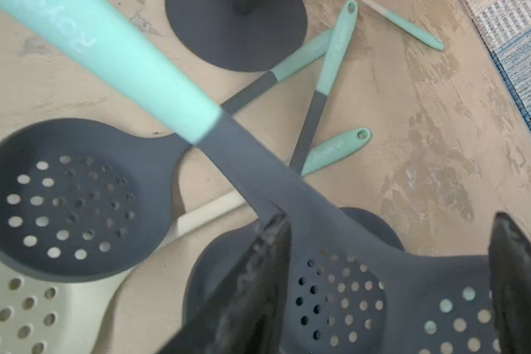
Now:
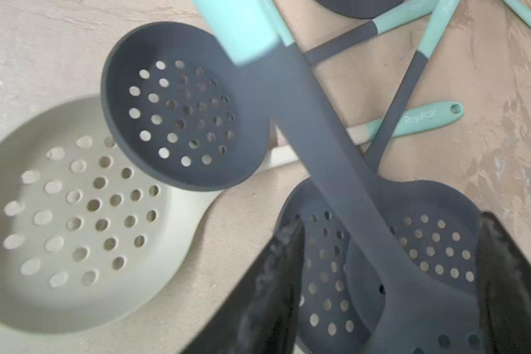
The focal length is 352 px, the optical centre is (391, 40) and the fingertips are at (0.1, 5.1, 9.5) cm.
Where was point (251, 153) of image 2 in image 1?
[155, 228]
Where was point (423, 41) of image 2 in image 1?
[320, 80]
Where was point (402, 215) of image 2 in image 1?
[317, 247]
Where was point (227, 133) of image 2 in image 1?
[128, 215]
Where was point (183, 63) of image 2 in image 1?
[68, 158]
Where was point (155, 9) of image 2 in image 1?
[33, 109]
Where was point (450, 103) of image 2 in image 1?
[356, 130]
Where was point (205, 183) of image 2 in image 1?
[107, 269]
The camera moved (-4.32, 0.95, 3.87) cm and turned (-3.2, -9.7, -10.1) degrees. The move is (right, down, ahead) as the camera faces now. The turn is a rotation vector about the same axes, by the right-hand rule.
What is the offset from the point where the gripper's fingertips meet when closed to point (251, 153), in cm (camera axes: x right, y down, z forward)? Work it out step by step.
Same point in image 1: (155, 228)
Lens distortion: small
Without the rotation = (155, 228) rotated by (3.2, 9.7, 10.1) degrees = (214, 153)
Disparity in x = 214 − 251 = -37 px
Pixels from centre = 214 − 391 = -177 px
Depth = (focal length × move right − pixels from centre × move ahead) / disparity = (352 × (-4.32) − (-177) × 3.87) / (-37) = (-1520.64 − (-684.99)) / (-37) = -835.65 / (-37) = 22.6 cm
Right of the camera ≈ -9.0 cm
Down from the camera ≈ 6.8 cm
From the fingertips = (right, down, depth) − fingertips = (-9.0, 6.8, 22.6) − (0.1, 5.1, 9.5) = (-9.1, 1.7, 13.1) cm
Would closing now pinch that exact spot? no
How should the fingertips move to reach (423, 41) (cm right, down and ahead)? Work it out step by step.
Same point in image 1: (320, 80)
Lens distortion: small
Without the rotation = (320, 80) rotated by (3.2, 9.7, 10.1) degrees = (376, 52)
Disparity in x = 376 − 423 = -47 px
Pixels from centre = 376 − 391 = -15 px
Depth = (focal length × move right − pixels from centre × move ahead) / disparity = (352 × (-4.32) − (-15) × 3.87) / (-47) = (-1520.64 − (-58.05)) / (-47) = -1462.59 / (-47) = 31.1 cm
Right of the camera = (x − centre x) × depth / focal length = (423 − 391) × 31.1 / 352 = 2.8 cm
Down from the camera = (y − centre y) × depth / focal length = (41 − 40) × 31.1 / 352 = 0.1 cm
From the fingertips = (right, down, depth) − fingertips = (2.8, 0.1, 31.1) − (0.1, 5.1, 9.5) = (2.7, -5.0, 21.6) cm
Would closing now pinch that exact spot? no
